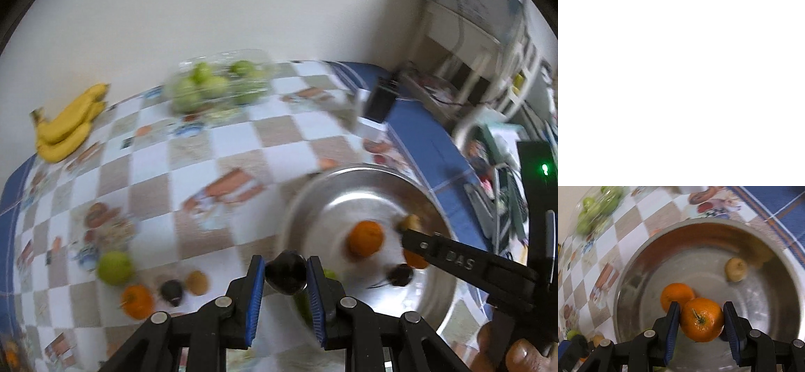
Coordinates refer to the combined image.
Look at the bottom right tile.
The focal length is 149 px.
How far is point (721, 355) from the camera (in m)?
0.15
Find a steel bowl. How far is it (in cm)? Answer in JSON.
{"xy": [780, 270], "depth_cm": 13.7}
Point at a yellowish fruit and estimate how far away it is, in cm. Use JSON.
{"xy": [736, 269], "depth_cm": 15.5}
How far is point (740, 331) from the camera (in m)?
0.08
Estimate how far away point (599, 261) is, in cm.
25.6
